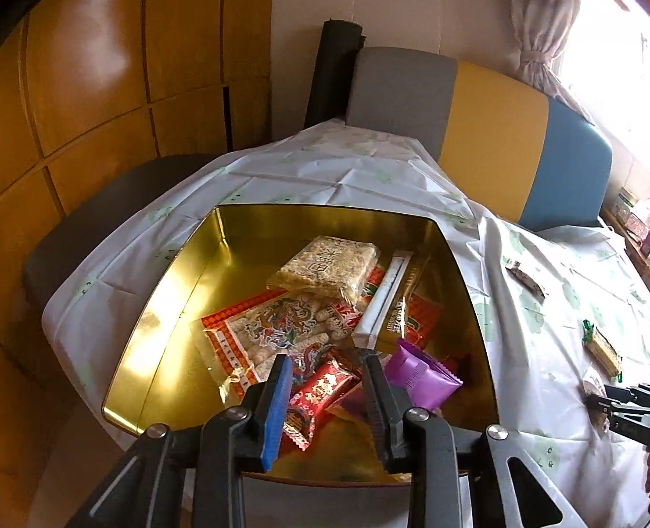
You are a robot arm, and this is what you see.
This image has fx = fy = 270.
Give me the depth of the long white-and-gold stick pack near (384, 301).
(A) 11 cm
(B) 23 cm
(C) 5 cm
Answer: B
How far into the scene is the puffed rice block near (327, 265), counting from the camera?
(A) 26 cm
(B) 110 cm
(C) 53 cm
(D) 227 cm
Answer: A
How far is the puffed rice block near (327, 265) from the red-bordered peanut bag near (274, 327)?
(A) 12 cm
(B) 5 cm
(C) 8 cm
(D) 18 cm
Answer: C
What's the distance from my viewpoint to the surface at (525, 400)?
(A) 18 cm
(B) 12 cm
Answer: A
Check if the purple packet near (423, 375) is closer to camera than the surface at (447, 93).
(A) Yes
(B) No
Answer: A
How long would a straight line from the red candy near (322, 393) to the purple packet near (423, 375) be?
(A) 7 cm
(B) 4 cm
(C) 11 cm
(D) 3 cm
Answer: A
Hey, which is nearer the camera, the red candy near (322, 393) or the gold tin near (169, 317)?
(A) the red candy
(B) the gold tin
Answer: A
